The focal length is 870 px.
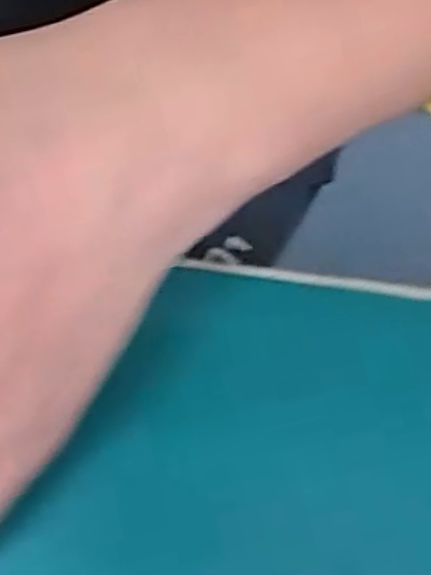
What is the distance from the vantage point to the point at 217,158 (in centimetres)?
20.4

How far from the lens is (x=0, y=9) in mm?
309

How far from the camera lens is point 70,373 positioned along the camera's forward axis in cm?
19.6

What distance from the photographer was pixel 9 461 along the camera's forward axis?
0.632 feet
